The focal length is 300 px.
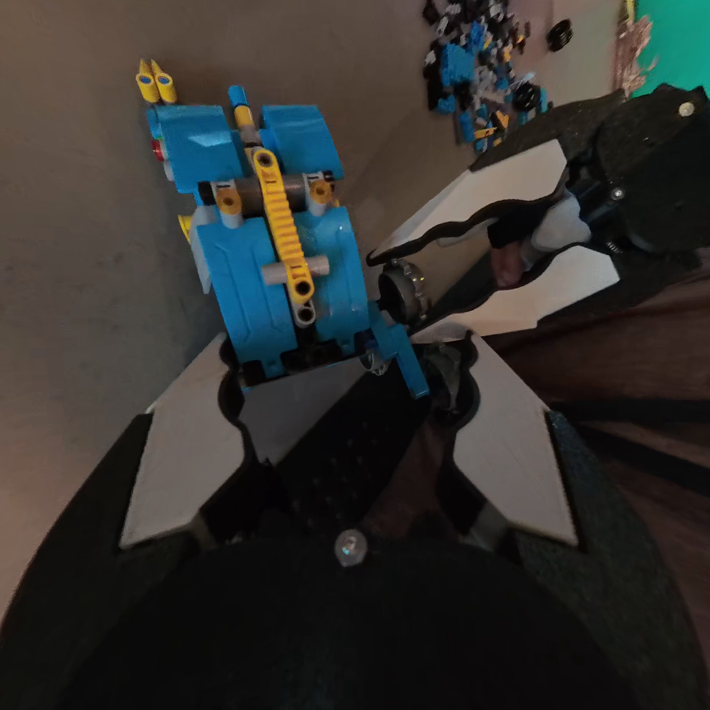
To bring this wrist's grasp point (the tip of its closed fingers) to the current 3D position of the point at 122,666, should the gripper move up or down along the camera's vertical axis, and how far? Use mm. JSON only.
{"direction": "down", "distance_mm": 56}

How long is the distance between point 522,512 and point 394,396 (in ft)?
0.756

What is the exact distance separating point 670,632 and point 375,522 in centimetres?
26.3

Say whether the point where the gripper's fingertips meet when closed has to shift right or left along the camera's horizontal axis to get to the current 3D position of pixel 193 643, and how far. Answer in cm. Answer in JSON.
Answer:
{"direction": "left", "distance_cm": 2.2}

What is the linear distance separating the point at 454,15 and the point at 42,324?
0.453 meters

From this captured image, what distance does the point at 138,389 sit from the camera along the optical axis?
0.547 feet

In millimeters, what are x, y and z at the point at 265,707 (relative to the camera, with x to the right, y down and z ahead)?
(-11, 43, 37)

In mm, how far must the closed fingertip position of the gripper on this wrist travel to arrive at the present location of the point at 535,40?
619

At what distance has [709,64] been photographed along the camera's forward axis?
0.852m

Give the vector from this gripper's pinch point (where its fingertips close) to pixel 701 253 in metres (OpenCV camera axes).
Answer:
(0.313, -0.077, 0.117)

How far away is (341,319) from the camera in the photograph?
125mm

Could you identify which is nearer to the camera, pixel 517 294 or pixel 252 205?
pixel 252 205

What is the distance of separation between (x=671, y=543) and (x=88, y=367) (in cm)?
32.6

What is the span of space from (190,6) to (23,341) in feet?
0.638

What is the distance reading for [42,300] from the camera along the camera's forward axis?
0.137m

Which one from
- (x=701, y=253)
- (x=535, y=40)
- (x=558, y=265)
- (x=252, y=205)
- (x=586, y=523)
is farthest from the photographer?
(x=535, y=40)

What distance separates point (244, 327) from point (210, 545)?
7.0 cm

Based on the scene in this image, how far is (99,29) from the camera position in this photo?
0.457 ft

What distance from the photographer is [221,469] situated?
6.9 centimetres

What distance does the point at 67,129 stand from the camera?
0.136m

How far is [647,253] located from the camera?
136mm

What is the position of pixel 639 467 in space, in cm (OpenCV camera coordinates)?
(18.7, 7.4, 19.6)

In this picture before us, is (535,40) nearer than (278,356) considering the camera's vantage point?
No

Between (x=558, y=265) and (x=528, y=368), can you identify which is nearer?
(x=558, y=265)

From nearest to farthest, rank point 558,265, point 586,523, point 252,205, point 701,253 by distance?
point 586,523, point 252,205, point 558,265, point 701,253

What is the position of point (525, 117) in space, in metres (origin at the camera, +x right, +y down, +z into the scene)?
(0.253, -0.352, 0.442)

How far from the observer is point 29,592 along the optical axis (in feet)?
0.162
